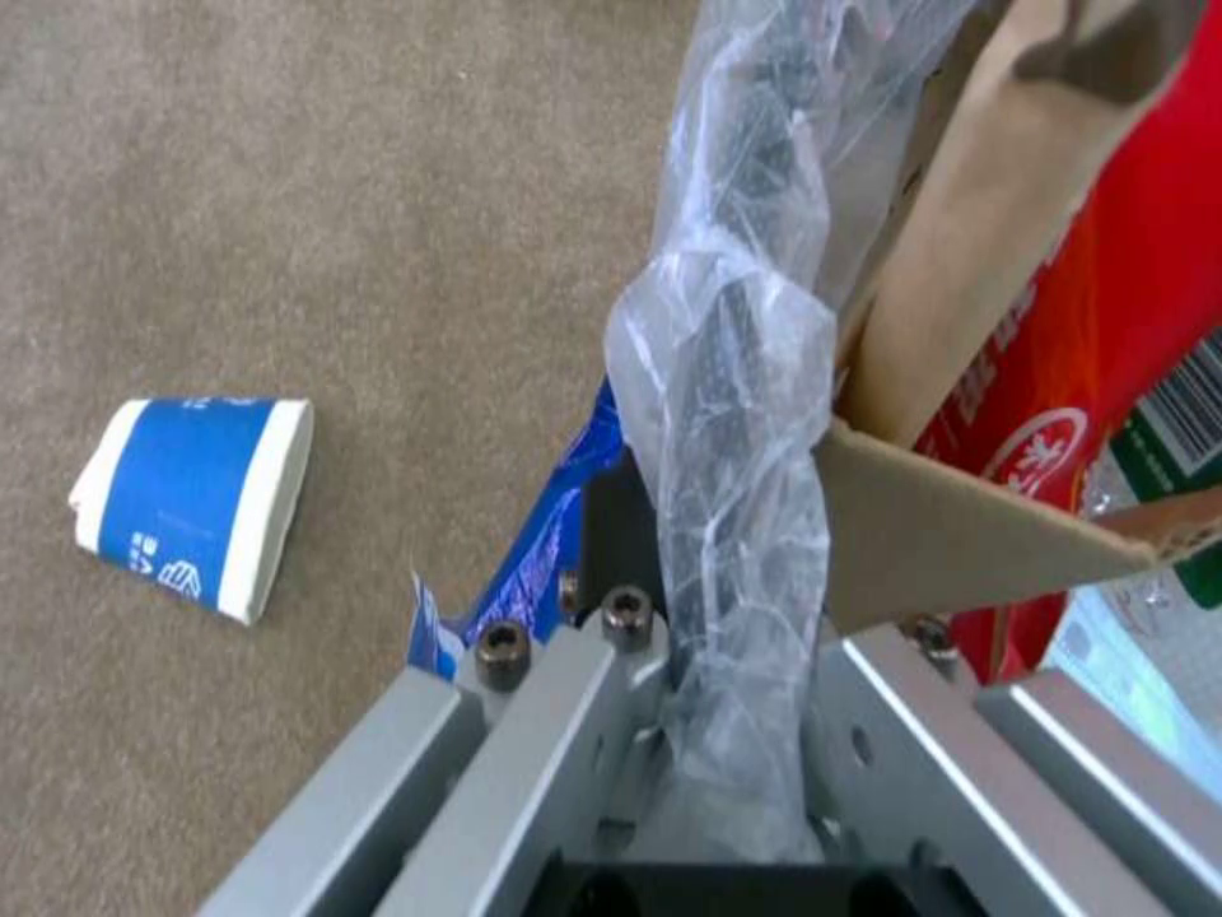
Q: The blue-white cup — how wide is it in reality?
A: The estimated width of the blue-white cup is 12.3 centimeters.
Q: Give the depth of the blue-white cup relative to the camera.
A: Seen from the camera, the blue-white cup lies at a depth of 37.1 centimeters.
